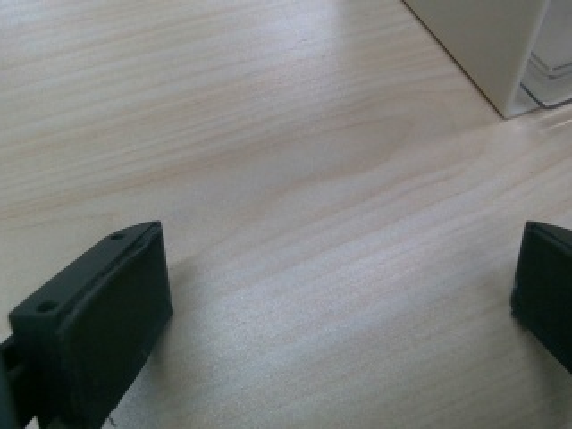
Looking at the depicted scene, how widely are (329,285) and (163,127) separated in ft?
0.24

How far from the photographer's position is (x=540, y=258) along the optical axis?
76mm

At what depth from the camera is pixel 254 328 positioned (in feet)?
0.32

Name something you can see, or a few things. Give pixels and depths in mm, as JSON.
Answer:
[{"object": "bin", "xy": [492, 43], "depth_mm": 119}]

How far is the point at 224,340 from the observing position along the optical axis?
3.78 inches

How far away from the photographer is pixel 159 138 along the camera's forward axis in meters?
0.12

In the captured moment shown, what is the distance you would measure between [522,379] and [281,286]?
5.8cm

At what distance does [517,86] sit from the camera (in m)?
0.12

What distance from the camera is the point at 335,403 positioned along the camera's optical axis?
8.8cm

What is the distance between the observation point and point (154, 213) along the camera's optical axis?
4.45 inches

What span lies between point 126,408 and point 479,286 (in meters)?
0.09

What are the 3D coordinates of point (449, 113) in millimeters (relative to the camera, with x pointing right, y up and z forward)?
(54, 33, 126)

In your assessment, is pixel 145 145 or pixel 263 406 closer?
pixel 263 406

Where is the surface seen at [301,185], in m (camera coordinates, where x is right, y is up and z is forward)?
(0.005, 0.009, 0.116)

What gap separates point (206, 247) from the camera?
0.11 metres

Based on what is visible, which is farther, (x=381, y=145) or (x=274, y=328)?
(x=381, y=145)

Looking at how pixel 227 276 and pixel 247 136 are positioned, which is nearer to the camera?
pixel 227 276

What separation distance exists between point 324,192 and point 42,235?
2.97 inches
